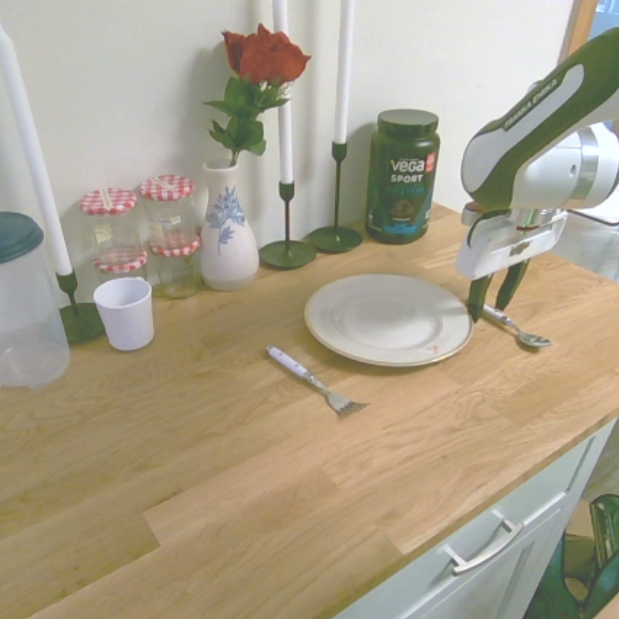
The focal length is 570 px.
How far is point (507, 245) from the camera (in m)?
0.81
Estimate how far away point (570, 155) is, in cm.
63.0
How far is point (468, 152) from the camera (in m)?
0.67
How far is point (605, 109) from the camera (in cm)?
50.2
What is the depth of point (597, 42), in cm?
48.7
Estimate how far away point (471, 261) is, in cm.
78.4
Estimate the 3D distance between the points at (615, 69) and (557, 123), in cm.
6.7
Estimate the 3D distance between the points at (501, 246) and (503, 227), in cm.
3.4
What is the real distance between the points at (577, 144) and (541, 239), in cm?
23.1
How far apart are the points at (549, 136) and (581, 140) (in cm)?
11.4
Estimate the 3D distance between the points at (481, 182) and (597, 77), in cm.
17.3
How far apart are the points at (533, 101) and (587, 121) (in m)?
0.06
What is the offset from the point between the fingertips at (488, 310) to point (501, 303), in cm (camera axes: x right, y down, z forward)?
2.5, -1.3, 1.1
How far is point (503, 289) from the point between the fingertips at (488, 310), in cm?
4.2
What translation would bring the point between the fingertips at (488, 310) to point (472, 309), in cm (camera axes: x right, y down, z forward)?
-3.5, 0.0, -2.8
